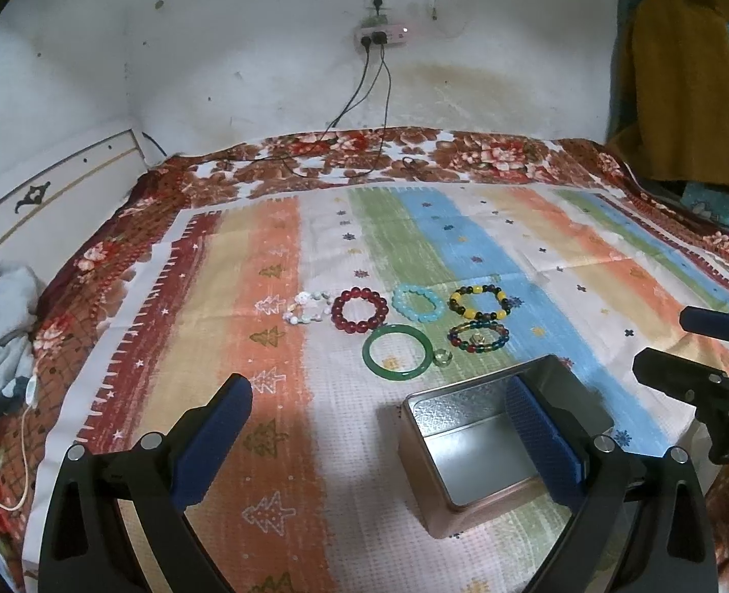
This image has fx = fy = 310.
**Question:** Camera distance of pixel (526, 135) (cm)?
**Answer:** Roughly 107.9 centimeters

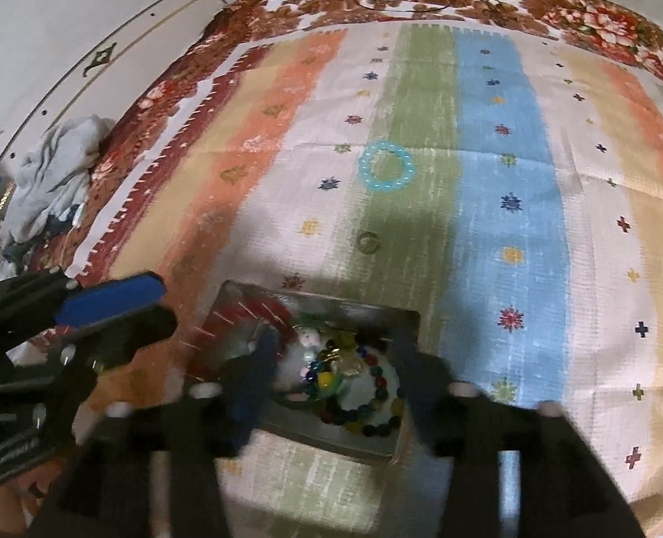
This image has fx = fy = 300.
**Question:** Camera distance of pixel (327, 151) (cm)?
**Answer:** Roughly 34.1 centimeters

